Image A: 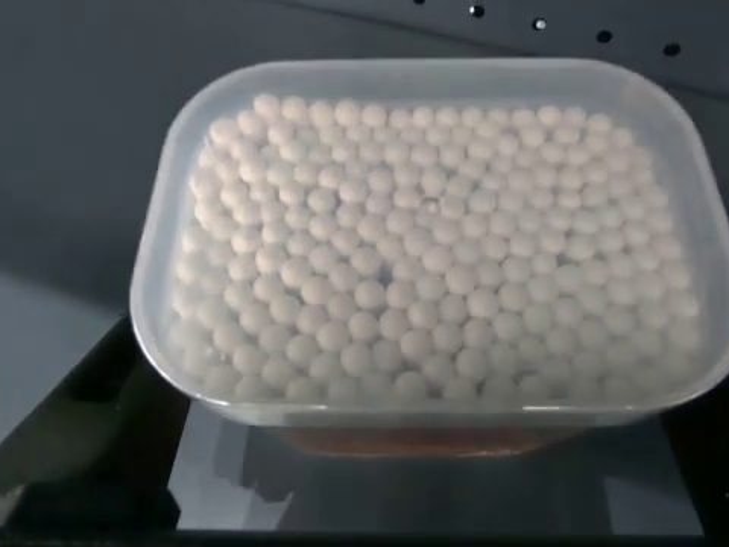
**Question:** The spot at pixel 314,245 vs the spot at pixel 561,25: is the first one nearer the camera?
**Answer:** yes

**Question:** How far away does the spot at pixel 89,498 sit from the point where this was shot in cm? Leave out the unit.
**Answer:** 6.6

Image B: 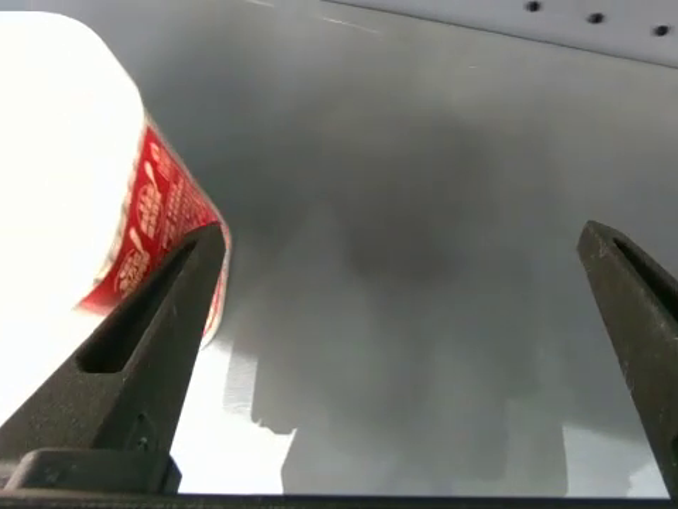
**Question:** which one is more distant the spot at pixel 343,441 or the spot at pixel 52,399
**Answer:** spot at pixel 343,441

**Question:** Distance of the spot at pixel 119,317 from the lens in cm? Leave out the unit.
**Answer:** 9.1

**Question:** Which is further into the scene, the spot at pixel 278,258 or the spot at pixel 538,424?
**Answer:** spot at pixel 278,258

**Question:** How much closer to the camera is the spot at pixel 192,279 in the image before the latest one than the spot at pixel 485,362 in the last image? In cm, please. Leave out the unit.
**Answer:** 7.2

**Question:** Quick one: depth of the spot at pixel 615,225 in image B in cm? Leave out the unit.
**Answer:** 17.5

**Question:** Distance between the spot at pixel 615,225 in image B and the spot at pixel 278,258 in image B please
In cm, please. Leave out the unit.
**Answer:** 12.7

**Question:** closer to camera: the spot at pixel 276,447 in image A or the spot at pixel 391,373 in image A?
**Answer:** spot at pixel 391,373 in image A

